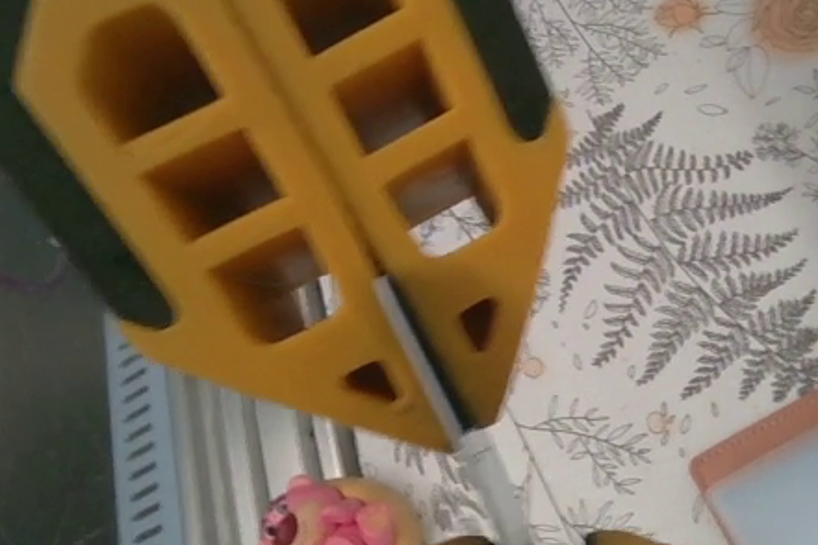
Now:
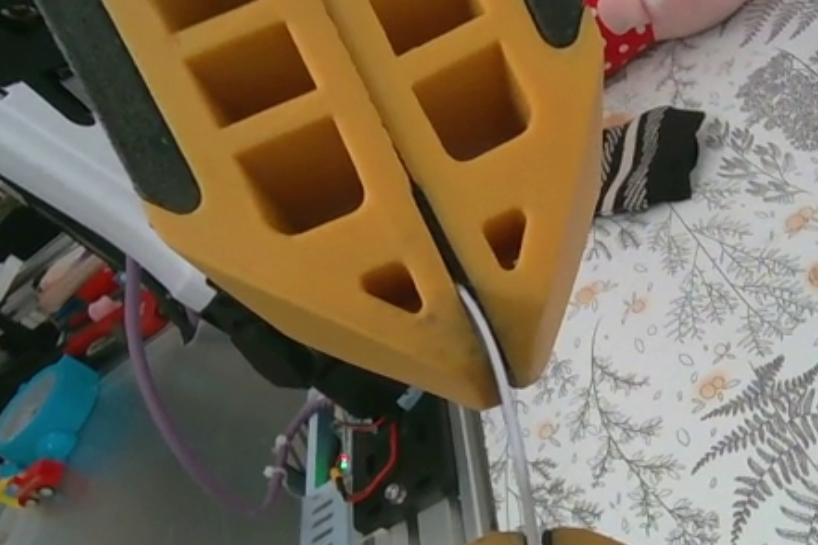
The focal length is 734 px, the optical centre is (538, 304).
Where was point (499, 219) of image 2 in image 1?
moved
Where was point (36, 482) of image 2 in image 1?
out of view
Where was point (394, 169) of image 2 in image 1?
moved
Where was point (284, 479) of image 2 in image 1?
hidden
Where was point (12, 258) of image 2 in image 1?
out of view
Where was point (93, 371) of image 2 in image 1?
out of view
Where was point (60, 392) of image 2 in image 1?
out of view
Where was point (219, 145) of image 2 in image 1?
moved
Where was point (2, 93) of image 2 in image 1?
out of view
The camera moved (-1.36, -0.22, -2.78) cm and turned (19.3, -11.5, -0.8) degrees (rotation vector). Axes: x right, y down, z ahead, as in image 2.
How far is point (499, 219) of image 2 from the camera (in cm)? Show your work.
In image 1: it moved, so can't triangulate
Depth ≈ 7.8 cm
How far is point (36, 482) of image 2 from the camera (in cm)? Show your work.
In image 1: out of view, so can't triangulate
Depth ≈ 67.7 cm
